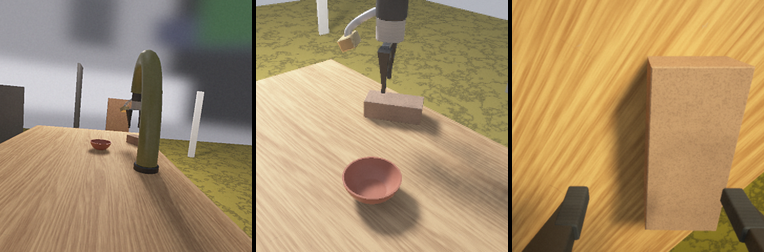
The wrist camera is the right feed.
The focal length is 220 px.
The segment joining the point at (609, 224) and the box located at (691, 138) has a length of 15.1 centimetres.
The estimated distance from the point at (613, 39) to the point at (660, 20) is 3.5 centimetres.
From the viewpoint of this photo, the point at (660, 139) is 14.0 centimetres away.
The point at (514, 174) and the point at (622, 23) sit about 16.8 centimetres from each other.
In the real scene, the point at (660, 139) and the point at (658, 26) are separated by 7.9 centimetres, point to point.
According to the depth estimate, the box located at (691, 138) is 14.0 centimetres from the camera.
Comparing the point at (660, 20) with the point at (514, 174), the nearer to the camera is the point at (660, 20).
